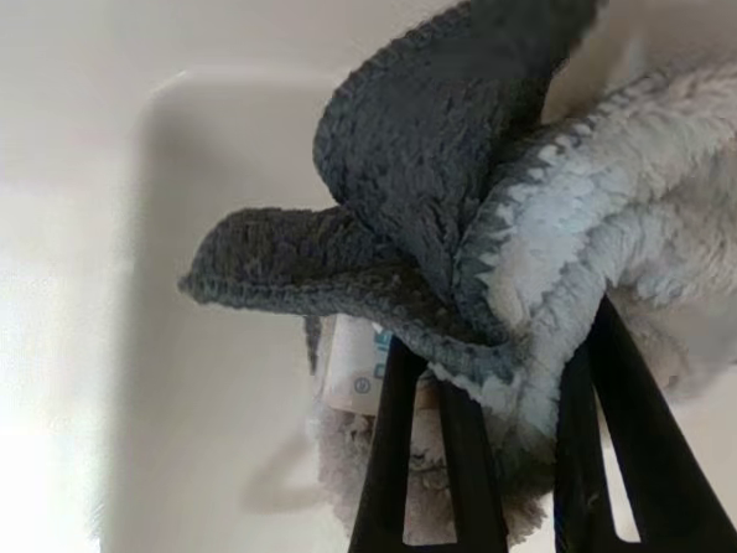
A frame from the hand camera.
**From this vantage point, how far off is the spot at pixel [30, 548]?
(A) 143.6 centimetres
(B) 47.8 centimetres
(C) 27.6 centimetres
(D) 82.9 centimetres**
C

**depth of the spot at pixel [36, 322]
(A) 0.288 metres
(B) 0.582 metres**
A

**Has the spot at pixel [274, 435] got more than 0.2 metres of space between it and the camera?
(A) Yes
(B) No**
A

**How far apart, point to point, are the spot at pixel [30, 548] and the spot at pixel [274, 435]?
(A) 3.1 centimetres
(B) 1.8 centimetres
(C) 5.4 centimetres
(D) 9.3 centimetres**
D

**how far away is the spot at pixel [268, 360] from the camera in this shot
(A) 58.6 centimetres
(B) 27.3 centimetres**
B

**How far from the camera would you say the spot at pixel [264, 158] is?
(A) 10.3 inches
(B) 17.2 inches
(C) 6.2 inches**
A

